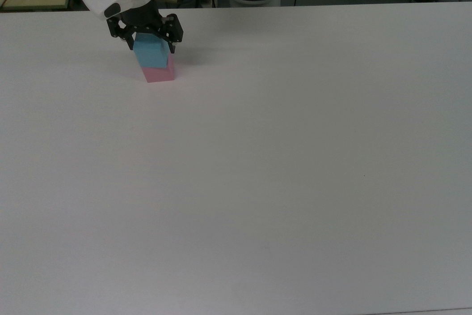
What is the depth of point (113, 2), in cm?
71.3
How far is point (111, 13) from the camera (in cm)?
72.9
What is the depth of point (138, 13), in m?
0.77
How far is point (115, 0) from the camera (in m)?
0.71
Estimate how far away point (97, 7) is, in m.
0.71
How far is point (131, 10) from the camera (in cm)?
76.0
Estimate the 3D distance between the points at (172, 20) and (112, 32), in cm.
14.2
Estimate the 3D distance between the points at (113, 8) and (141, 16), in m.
0.07
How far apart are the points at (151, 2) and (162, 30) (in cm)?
9.0
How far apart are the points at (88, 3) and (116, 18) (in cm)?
11.4
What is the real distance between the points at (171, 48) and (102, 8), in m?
0.21
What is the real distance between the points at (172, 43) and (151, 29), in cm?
6.6
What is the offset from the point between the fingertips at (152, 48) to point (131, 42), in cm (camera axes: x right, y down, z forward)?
-4.2, -0.8, -1.6
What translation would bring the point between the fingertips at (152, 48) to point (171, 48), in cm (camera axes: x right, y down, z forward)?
4.9, 0.6, -1.7
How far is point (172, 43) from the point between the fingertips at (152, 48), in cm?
6.1
